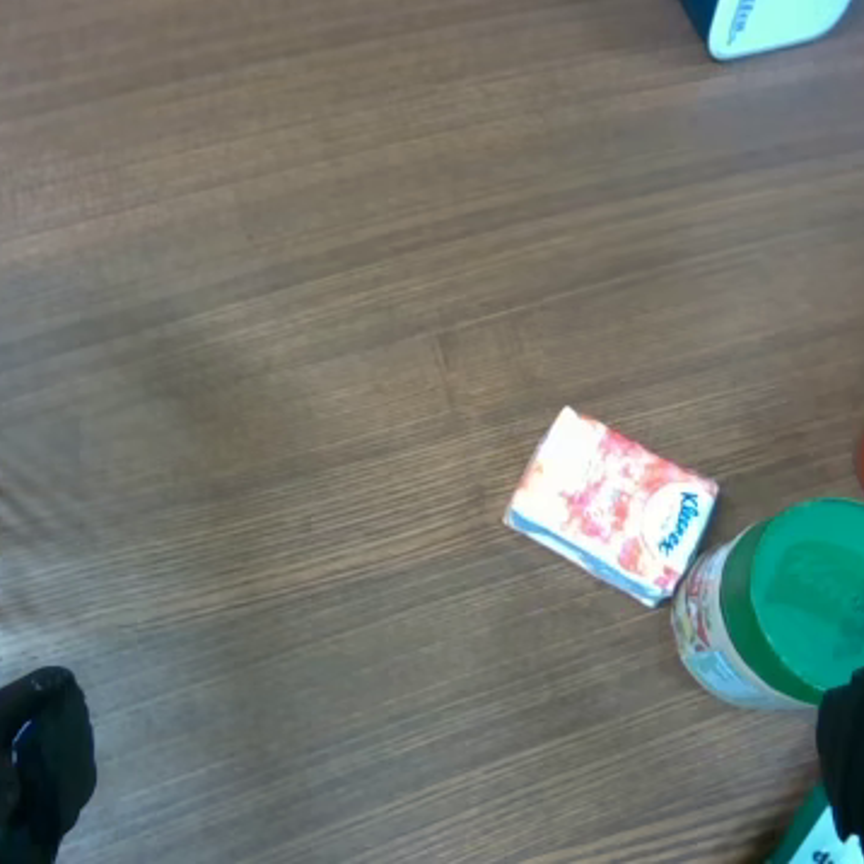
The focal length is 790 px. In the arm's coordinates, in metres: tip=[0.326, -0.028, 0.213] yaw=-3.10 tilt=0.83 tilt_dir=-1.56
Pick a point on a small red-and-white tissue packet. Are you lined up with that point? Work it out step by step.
Small red-and-white tissue packet: pixel (606, 503)
Going straight down, the gripper lands at: (438, 729)
Error right in the image ≈ 0.066 m
Error up in the image ≈ 0.086 m
Image right, in the arm's axes = (cos(yaw), sin(yaw)) = (cos(-3.10), sin(-3.10)) = (-0.999, -0.042)
Image up, in the arm's axes = (-sin(yaw), cos(yaw)) = (0.042, -0.999)
Move = error right × image right + error up × image up = 0.066 × (-0.999, -0.042) + 0.086 × (0.042, -0.999) = (-0.062, -0.089) m
New position = tip + move = (0.326, -0.028) + (-0.062, -0.089) = (0.264, -0.117) m
Length of the move = √((-0.062)² + (-0.089)²) = 0.108 m
Lined up (within 0.02 m)? 0.108 ≥ 0.02, so no
